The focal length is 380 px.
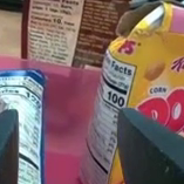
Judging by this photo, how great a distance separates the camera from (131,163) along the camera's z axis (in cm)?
9.8

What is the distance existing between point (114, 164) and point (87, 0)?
124 mm

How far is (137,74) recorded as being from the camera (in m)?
0.20

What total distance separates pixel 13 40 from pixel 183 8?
296 mm

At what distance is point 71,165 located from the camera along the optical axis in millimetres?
277

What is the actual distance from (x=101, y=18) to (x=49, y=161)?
0.11m

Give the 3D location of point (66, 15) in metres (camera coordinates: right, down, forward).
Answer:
(-0.020, -0.058, 0.285)

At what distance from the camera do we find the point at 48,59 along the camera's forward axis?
0.30 m

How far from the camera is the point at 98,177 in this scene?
23.3 centimetres

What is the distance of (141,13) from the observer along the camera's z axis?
0.20 m

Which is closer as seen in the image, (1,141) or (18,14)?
(1,141)

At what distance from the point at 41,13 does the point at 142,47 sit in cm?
11.7

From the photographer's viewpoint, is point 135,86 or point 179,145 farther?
point 135,86

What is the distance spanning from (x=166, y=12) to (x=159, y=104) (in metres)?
0.05

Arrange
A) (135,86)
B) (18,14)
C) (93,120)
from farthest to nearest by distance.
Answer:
(18,14) > (93,120) > (135,86)

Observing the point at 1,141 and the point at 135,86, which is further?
the point at 135,86

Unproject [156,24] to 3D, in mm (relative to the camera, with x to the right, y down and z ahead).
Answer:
(31, -33, 189)

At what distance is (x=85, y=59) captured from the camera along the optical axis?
0.977ft

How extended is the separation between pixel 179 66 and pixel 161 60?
11mm

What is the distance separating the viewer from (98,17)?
0.936 ft

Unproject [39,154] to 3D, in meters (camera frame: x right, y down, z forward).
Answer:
(-0.022, 0.025, 0.158)

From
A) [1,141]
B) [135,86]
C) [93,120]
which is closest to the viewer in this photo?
[1,141]

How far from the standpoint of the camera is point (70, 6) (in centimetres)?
28.2
